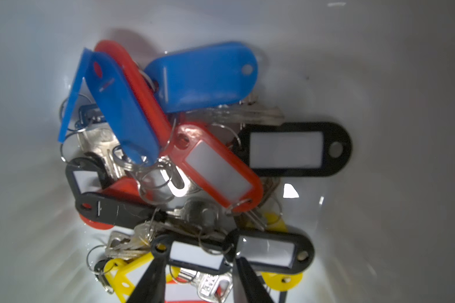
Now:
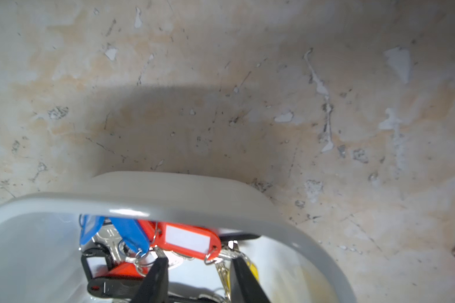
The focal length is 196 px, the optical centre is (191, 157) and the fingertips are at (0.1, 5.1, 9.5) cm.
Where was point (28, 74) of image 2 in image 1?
out of view
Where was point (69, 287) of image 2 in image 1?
[51, 206]
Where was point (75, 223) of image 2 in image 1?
[54, 119]
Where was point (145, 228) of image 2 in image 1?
[154, 122]
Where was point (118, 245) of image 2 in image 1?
[115, 152]
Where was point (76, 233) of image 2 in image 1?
[55, 130]
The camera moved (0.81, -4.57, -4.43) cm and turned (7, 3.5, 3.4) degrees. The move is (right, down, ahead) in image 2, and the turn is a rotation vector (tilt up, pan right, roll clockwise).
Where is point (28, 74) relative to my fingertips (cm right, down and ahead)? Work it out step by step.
Same point in image 1: out of view, so can't triangulate
Depth: about 12.6 cm
Right of the camera: about -10.5 cm
Down from the camera: about -5.0 cm
From the fingertips = (right, down, depth) - fingertips = (-10.5, -5.0, 12.6) - (0.1, 5.1, 9.5) = (-10.6, -10.1, 3.1) cm
Between the fingers? no
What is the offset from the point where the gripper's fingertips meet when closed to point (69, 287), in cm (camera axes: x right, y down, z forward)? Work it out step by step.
Same point in image 1: (51, 206)
Lens distortion: small, but non-square pixels can throw off triangulation
Depth: about 14.0 cm
Right of the camera: about -8.7 cm
Down from the camera: about 8.7 cm
From the fingertips = (right, down, depth) - fingertips = (-8.7, 8.7, 14.0) - (0.1, 5.1, 9.5) = (-8.8, 3.6, 4.5) cm
Between the fingers? no
